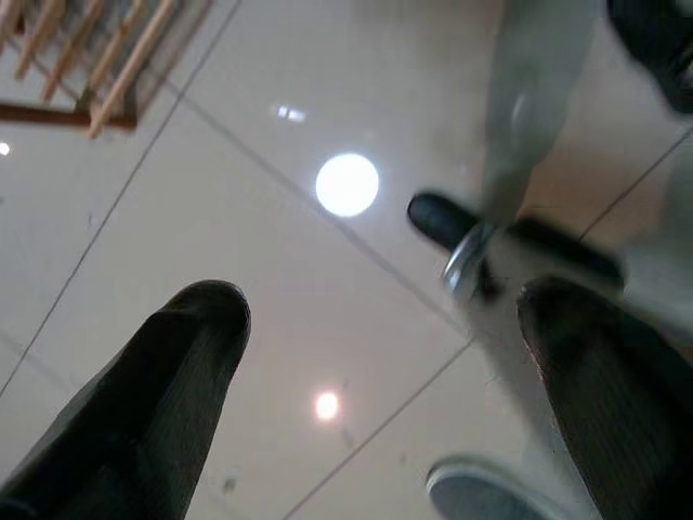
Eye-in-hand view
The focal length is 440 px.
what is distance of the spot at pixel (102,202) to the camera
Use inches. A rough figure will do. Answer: 29
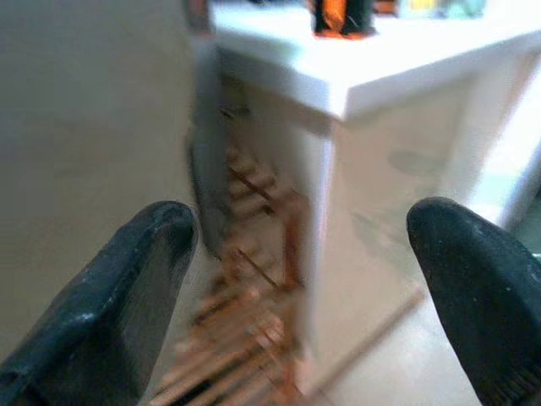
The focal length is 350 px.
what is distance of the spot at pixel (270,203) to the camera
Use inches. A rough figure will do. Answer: 19
